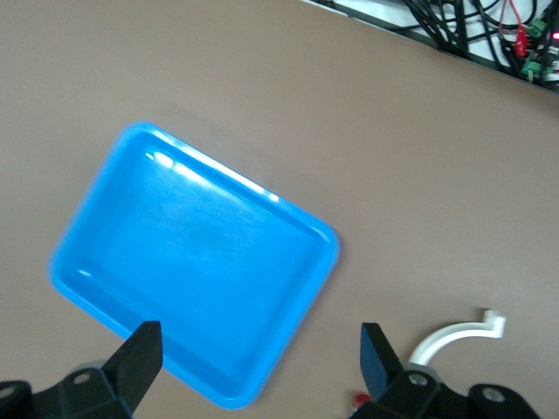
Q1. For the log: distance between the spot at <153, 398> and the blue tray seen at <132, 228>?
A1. About 235 millimetres

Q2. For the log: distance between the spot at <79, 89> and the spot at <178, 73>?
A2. About 155 millimetres

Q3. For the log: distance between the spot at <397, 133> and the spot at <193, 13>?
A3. About 336 millimetres

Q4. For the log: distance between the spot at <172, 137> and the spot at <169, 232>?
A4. About 129 millimetres

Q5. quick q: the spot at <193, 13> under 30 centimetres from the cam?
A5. Nope

